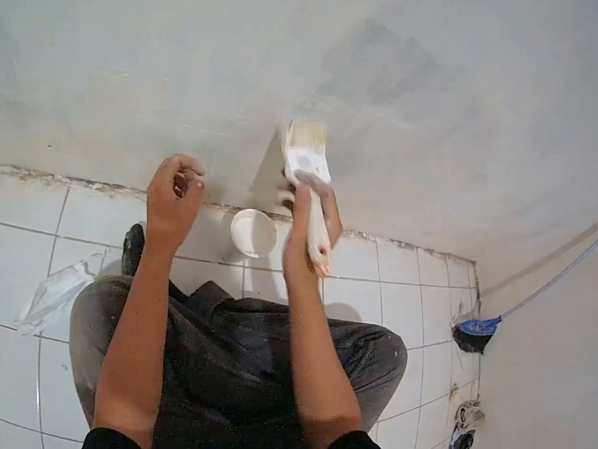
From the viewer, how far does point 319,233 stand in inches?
13.36

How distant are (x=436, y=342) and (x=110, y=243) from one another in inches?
39.65

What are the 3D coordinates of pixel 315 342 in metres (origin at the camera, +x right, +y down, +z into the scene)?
(0.024, 0.148, 0.347)

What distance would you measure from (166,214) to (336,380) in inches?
11.75

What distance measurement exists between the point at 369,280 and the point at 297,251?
0.494 metres

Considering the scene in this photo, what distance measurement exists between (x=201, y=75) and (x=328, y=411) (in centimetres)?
45.7

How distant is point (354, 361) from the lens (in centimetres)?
46.2

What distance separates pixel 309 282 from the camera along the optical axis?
35.2 centimetres

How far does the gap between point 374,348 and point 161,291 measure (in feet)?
1.231

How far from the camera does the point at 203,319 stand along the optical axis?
45.0cm

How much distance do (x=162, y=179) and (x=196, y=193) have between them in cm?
4.8

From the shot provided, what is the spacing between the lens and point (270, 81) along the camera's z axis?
1.084 feet

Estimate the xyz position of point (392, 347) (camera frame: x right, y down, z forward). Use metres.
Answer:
(0.183, 0.229, 0.495)

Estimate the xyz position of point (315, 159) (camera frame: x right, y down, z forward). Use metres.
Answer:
(0.024, -0.087, 0.384)

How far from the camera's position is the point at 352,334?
1.632 ft

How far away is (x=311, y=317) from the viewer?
0.352 meters

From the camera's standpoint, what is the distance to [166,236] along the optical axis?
329mm

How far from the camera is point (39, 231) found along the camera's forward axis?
403mm
